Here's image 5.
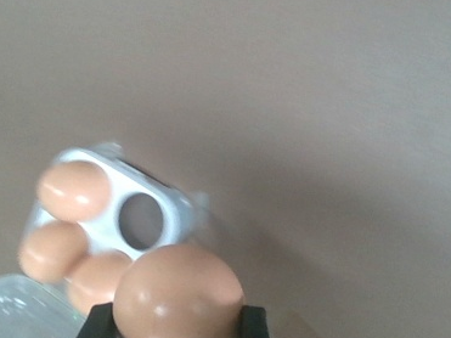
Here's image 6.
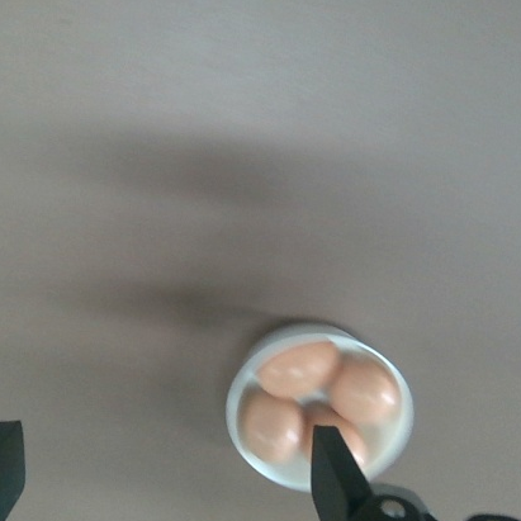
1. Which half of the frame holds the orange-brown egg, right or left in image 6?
right
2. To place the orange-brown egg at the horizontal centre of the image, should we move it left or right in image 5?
right
